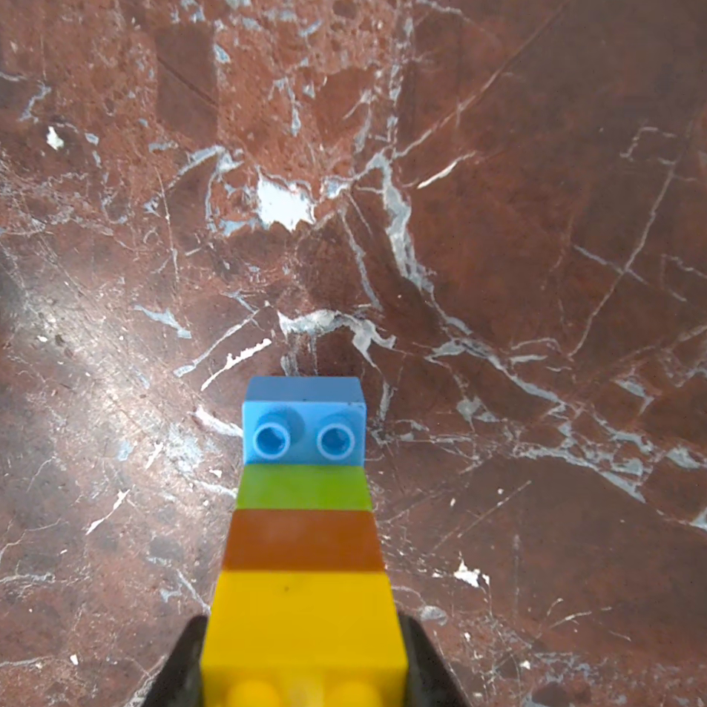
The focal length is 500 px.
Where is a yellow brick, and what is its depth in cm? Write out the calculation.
Location: (303, 650)
Endpoints: (202, 682), (404, 682)
Apparent size = 404 - 202 = 202 px
Actual size ≈ 3.1 cm
Distance = focal length * actual size / apparent size = 500 * 3.1 / 202 = 7.7 cm
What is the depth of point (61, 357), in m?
0.188
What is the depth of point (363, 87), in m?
0.160
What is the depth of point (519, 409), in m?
0.188
